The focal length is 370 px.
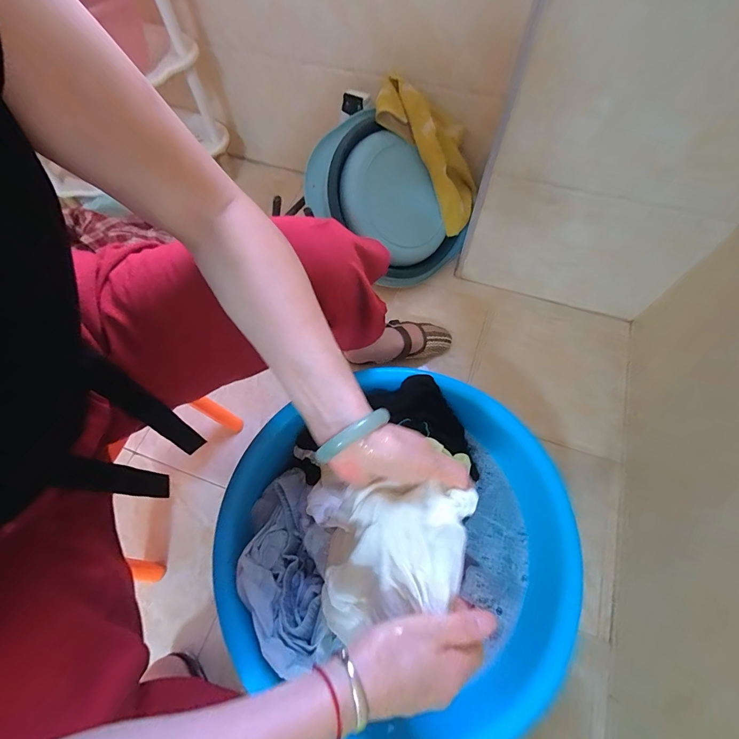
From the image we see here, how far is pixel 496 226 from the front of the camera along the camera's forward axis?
2.414ft

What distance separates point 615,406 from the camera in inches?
29.67

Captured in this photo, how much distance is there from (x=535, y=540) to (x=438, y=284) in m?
0.583

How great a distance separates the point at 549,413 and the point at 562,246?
342 mm

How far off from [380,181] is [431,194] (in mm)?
116

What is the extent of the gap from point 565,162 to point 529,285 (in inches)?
11.62

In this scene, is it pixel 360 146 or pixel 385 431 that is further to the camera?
pixel 360 146

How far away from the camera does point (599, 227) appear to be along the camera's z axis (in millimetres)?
684

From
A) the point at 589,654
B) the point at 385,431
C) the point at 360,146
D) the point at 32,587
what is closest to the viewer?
the point at 385,431

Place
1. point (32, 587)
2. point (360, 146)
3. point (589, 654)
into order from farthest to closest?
point (360, 146) → point (589, 654) → point (32, 587)

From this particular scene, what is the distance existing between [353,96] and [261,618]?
951mm

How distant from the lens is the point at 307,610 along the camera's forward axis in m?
0.482

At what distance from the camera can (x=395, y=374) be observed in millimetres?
620

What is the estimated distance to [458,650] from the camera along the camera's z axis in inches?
10.99

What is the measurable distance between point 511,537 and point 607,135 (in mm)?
633

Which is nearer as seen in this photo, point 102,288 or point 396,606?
point 396,606

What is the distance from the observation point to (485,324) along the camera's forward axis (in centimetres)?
84.9

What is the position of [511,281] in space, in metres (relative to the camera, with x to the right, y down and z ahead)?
(0.337, -0.209, 0.871)

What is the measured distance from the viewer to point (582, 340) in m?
0.829

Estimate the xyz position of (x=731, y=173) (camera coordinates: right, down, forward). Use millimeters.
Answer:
(547, -296, 554)

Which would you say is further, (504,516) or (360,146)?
(360,146)

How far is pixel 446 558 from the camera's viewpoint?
0.300m

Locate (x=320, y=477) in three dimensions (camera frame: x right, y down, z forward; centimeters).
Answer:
(-7.6, 16.8, 56.9)
